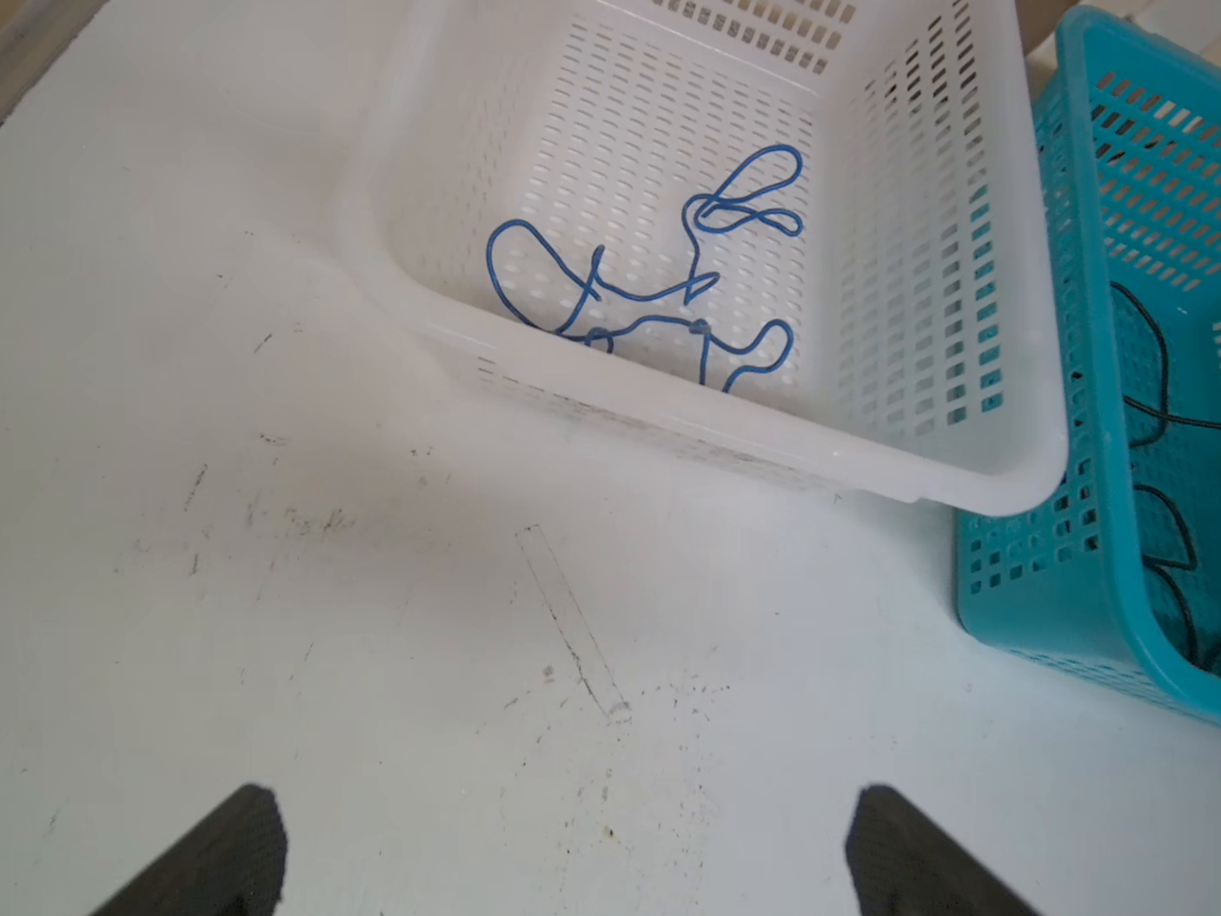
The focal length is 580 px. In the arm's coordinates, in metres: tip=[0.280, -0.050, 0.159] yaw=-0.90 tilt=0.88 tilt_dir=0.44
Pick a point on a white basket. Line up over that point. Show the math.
White basket: pixel (579, 96)
Going straight down, the gripper lands at: (466, 770)
Gap right in the picture ≈ 0.041 m
Gap up in the picture ≈ 0.345 m
Picture right, in the arm's axes = (cos(yaw), sin(yaw)) = (cos(-0.90), sin(-0.90)) = (0.622, -0.783)
Picture up, in the arm's axes = (-sin(yaw), cos(yaw)) = (0.783, 0.622)
Move = gap right * picture right + gap up * picture up = 0.041 * (0.622, -0.783) + 0.345 * (0.783, 0.622) = (0.296, 0.182) m
New position = tip + move = (0.280, -0.050) + (0.296, 0.182) = (0.576, 0.132) m
Distance to move = sqrt(0.296^2 + 0.182^2) = 0.347 m
Already lined up (within 0.02 m)? 0.347 >= 0.02, so no
